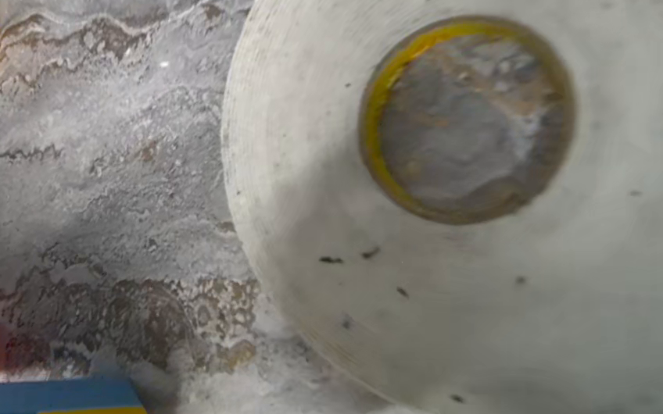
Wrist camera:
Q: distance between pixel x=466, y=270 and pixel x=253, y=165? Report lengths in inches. 2.3 in
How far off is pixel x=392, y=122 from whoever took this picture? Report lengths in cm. 13.4 cm
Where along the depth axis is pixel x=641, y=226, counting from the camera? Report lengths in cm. 11.3 cm
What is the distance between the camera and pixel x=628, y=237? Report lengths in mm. 113 mm
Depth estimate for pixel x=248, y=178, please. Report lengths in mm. 143 mm
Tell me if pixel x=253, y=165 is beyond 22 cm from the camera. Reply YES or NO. NO
